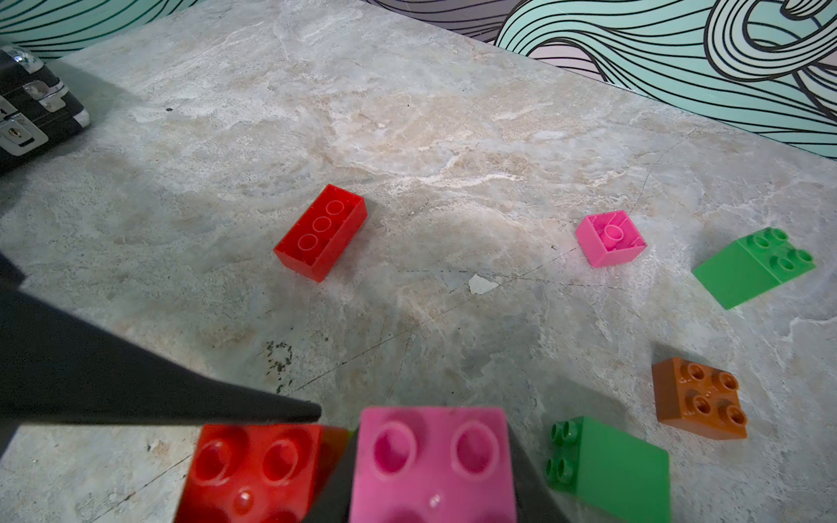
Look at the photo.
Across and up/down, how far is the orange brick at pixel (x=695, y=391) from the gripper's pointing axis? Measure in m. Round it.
Right: 0.15 meters, down: 0.05 meters
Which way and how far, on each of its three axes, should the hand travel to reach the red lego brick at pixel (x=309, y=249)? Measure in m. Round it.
Left: 0.08 meters, up: 0.01 meters, forward: 0.12 meters
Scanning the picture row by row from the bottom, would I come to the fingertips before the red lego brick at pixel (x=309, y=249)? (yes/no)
Yes
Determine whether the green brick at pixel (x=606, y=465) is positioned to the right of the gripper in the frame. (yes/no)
Yes
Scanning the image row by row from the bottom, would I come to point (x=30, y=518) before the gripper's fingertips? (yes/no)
Yes
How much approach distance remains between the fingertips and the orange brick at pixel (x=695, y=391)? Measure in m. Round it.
Around 0.05 meters
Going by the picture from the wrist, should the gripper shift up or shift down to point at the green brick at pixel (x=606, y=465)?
Down
